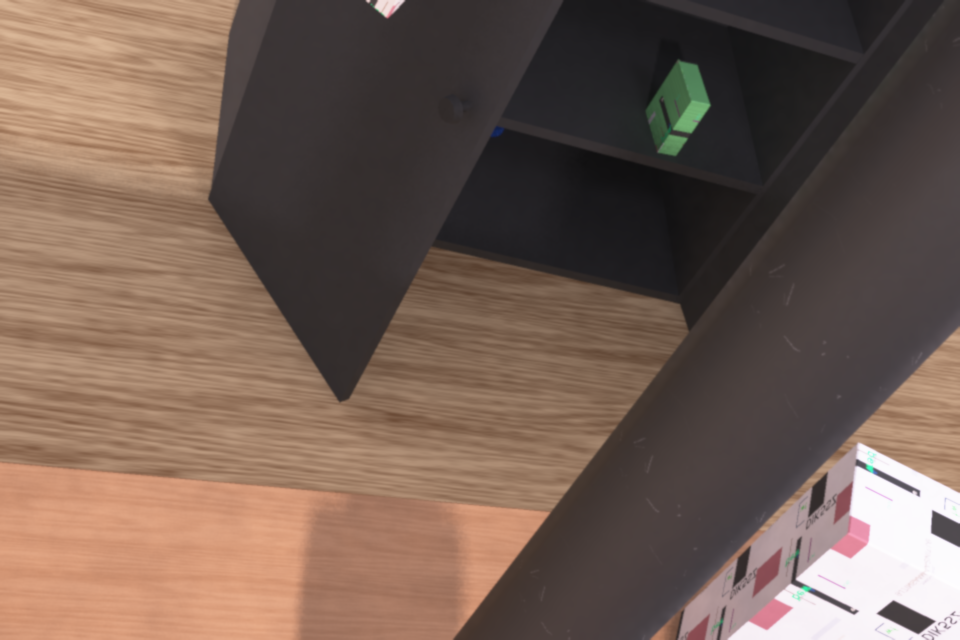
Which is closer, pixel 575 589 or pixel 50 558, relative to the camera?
pixel 575 589

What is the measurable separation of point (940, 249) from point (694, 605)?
588 mm

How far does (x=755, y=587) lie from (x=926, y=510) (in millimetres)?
111

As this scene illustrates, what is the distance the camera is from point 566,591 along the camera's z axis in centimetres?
48.6

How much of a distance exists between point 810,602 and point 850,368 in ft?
1.392

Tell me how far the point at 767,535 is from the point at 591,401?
0.998m

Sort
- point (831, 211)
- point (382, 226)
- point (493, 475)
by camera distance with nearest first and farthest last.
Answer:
point (831, 211) → point (382, 226) → point (493, 475)

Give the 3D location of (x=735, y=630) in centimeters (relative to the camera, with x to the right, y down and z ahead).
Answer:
(14.6, 17.8, 81.0)

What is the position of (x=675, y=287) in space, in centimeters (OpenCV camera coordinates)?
(27.6, -4.6, 200.1)

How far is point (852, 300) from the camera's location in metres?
0.365

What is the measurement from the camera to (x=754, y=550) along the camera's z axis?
0.843m

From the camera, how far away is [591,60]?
185.2 centimetres

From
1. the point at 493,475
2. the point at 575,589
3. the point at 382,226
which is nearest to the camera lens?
the point at 575,589

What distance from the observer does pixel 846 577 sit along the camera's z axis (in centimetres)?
74.9

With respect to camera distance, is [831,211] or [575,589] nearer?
[831,211]

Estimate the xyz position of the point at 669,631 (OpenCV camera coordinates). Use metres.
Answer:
(0.121, 0.199, 0.905)

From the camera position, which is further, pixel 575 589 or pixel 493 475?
pixel 493 475

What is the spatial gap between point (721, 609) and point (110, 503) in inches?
14.37

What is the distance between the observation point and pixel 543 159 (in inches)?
81.23

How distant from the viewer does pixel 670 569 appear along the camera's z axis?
458mm

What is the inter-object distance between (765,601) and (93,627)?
0.368 meters

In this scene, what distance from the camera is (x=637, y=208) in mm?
2075

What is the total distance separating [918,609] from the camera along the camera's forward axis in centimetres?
75.1
